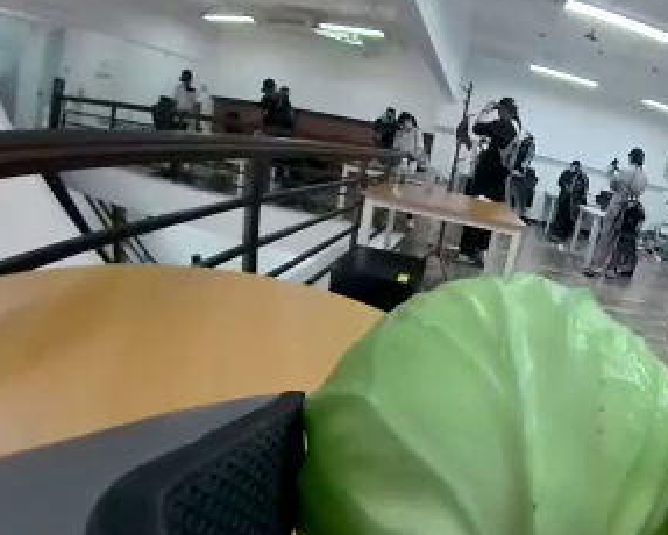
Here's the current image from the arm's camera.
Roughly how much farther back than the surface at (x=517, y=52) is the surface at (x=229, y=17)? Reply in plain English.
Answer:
Behind the surface at (x=517, y=52), at a greater camera distance, sits the surface at (x=229, y=17), by 1.62 m.
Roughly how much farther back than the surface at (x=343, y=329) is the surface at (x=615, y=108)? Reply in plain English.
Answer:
Behind the surface at (x=343, y=329), at a greater camera distance, sits the surface at (x=615, y=108), by 3.60 m.
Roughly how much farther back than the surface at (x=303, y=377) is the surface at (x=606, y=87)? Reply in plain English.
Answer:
Behind the surface at (x=303, y=377), at a greater camera distance, sits the surface at (x=606, y=87), by 3.69 m.
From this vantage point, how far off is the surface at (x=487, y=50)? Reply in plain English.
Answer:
The surface at (x=487, y=50) lies at roughly 5.00 m from the camera.
